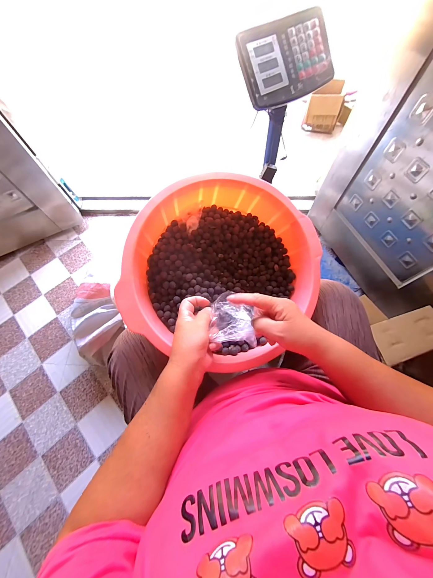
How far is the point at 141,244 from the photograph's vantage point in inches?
15.79

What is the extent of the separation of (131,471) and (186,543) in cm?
11.8

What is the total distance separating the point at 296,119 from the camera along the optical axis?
1.695 metres

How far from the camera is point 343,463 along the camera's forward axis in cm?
16.7

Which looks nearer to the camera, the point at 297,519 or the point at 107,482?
the point at 297,519

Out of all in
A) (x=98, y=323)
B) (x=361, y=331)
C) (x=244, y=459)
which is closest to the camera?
(x=244, y=459)

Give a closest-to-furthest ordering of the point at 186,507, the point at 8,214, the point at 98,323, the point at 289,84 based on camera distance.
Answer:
1. the point at 186,507
2. the point at 289,84
3. the point at 98,323
4. the point at 8,214

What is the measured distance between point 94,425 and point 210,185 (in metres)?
0.866

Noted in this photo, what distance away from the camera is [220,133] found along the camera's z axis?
119.6 centimetres

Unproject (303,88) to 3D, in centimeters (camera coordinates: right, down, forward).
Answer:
(21.0, -48.5, 52.8)

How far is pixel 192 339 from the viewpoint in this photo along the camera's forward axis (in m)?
0.317

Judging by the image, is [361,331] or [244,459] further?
[361,331]

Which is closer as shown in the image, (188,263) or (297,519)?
(297,519)

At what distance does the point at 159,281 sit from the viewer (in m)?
0.452

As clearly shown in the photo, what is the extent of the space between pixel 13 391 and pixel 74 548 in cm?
88.3

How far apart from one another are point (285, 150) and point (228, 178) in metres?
1.842

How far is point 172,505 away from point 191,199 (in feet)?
1.458

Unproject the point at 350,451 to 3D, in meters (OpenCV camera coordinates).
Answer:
(0.106, 0.128, 0.173)

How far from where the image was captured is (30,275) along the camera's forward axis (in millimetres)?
1012

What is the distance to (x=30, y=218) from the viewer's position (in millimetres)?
1038

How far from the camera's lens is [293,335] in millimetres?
303

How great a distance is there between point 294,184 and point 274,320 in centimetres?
213.2

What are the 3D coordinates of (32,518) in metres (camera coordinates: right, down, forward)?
(-0.554, 0.689, 0.656)
